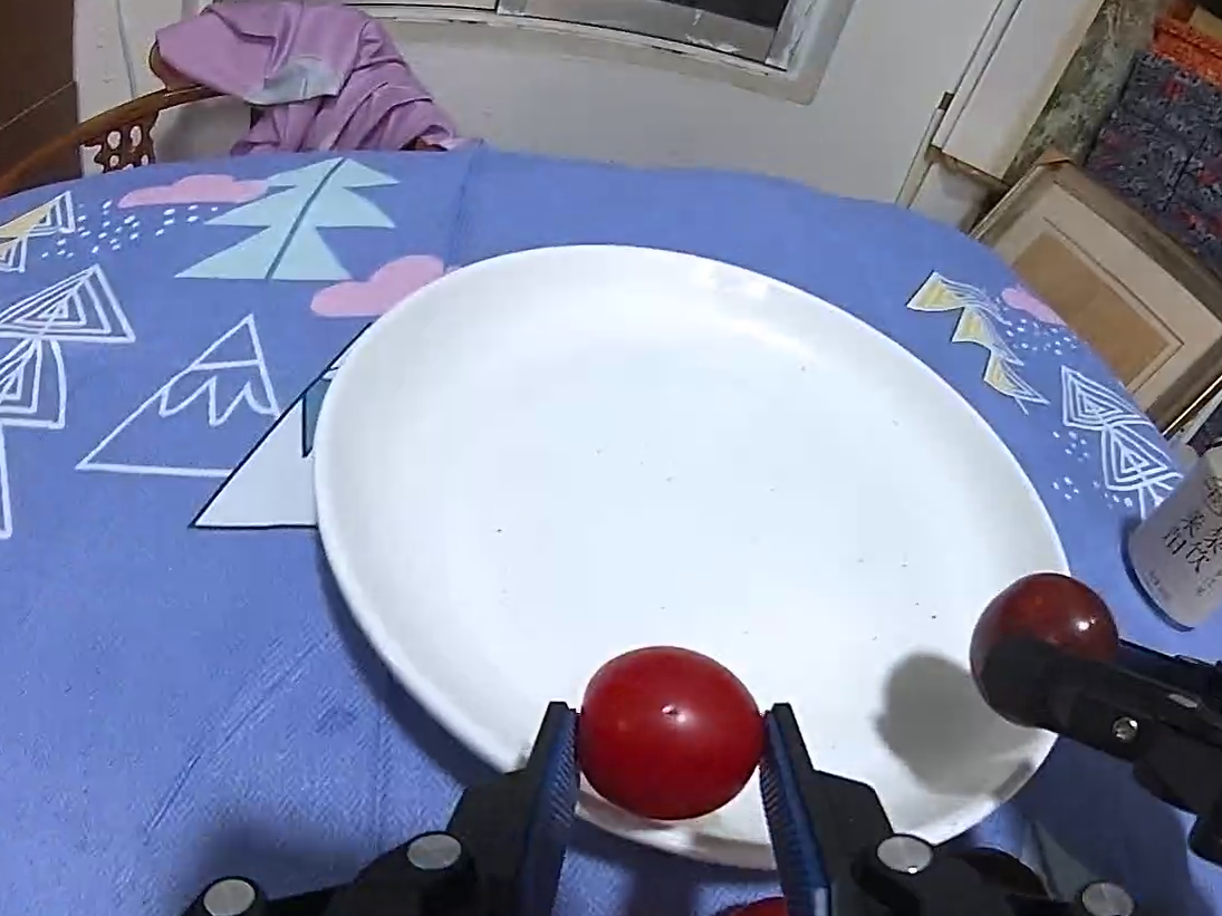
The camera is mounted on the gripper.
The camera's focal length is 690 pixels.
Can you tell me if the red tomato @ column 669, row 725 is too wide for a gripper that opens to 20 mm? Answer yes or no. Yes
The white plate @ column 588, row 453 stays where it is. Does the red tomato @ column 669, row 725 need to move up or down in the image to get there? Up
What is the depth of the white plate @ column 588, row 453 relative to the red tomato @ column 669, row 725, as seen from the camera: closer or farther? Farther
